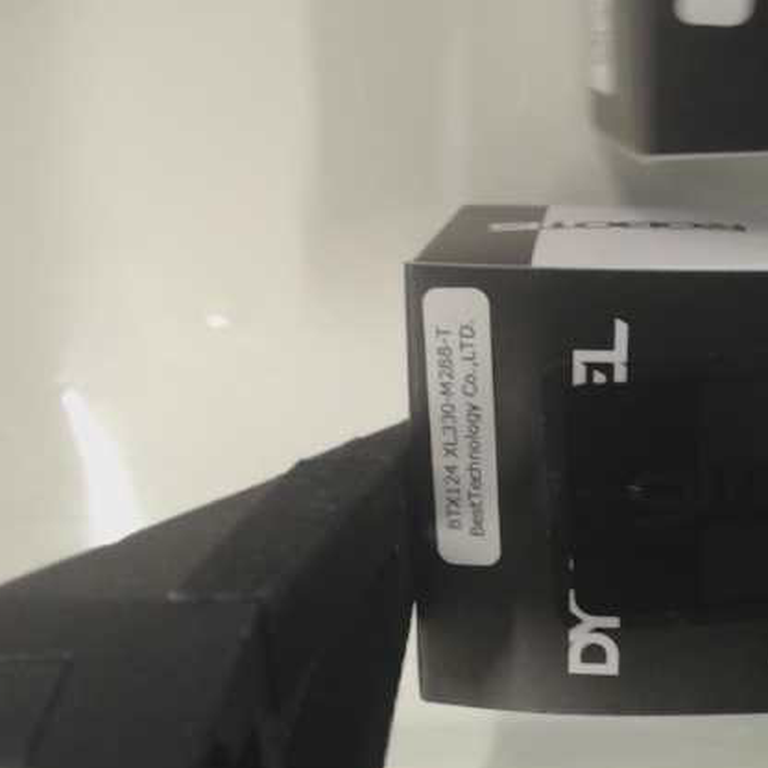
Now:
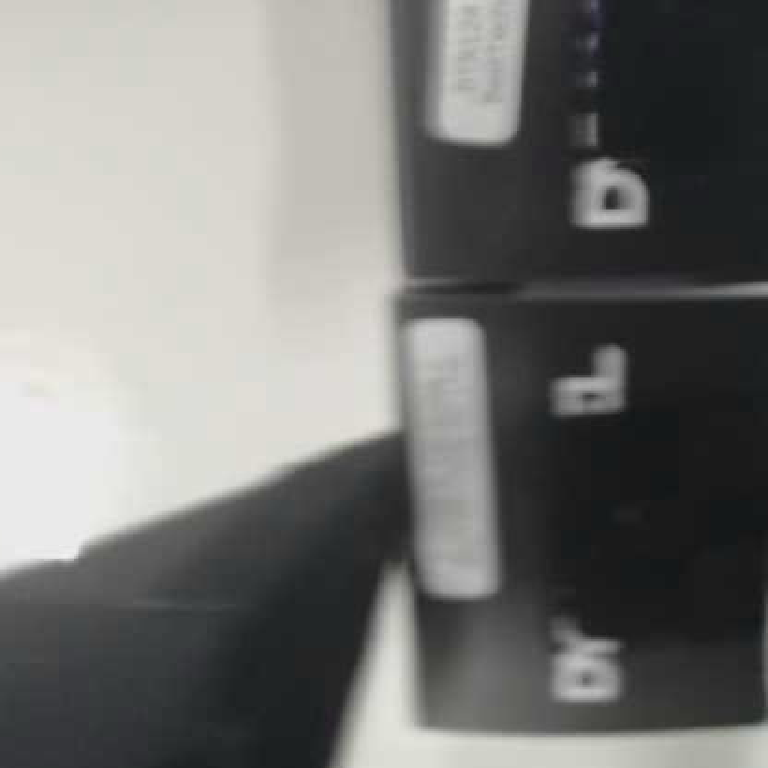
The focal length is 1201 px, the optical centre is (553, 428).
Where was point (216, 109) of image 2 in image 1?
[416, 31]
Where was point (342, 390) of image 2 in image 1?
hidden
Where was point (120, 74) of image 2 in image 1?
out of view
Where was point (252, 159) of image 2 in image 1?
[446, 79]
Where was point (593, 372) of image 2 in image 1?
moved
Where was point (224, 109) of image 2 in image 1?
[423, 31]
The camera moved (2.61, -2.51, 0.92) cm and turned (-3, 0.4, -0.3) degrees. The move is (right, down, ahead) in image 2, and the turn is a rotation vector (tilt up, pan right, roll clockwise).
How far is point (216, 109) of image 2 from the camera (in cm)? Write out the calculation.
Match in image 1: (416, 31)
Lens distortion: small
With the camera's turn undone = (416, 31) rotated by (3, -0.4, 0.3) degrees = (407, -41)
Shift in x = 407 − 216 = 191 px
Pixels from centre = 407 − 553 = -146 px
Depth = (focal length × move right − pixels from centre × move ahead) / shift = (1201 × 2.61 − (-146) × 0.92) / 191 = (3134.61 − (-134.32)) / 191 = 3268.93 / 191 = 17.1 cm
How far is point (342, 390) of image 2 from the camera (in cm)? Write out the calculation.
Match in image 1: hidden, so can't triangulate
Estimated depth ≈ 18.8 cm
